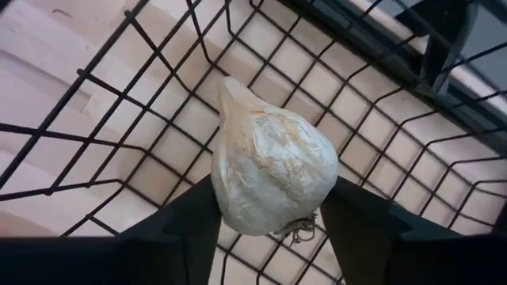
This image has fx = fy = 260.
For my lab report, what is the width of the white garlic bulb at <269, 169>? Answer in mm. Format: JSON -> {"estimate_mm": 41}
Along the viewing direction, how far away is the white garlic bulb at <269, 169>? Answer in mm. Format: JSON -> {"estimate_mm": 76}
